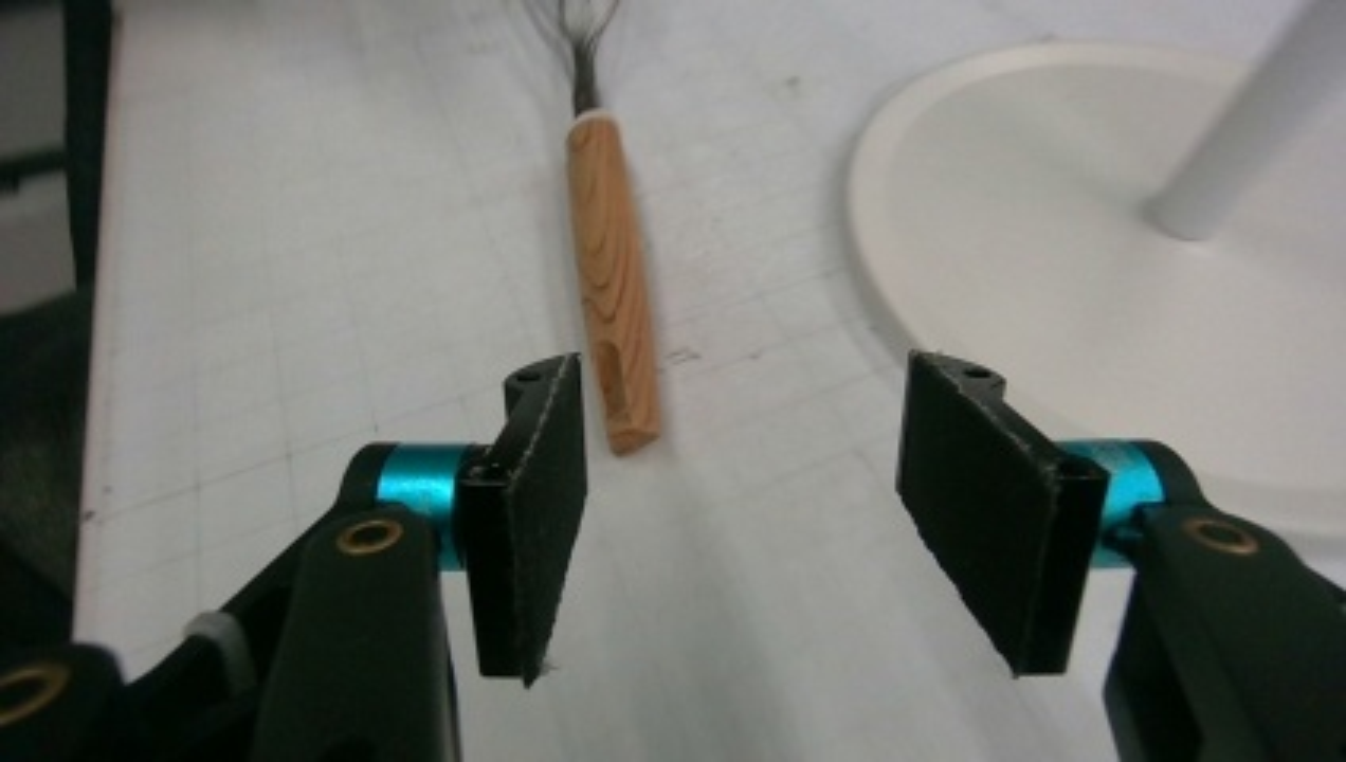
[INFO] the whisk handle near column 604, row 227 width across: 17mm
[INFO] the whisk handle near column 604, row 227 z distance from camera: 208mm
